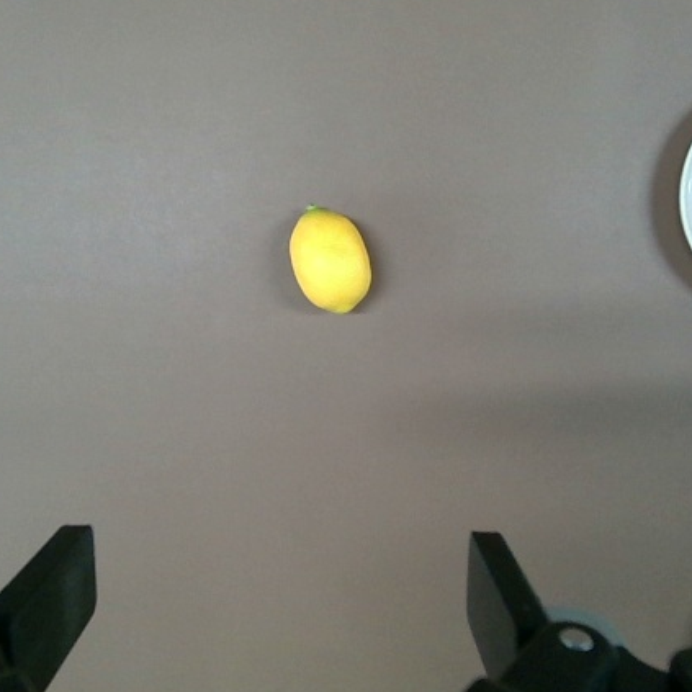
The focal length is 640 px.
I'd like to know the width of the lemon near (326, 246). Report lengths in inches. 2.4 in
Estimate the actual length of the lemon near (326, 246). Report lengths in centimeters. 9.3 cm
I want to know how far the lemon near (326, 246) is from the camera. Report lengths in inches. 19.7 in
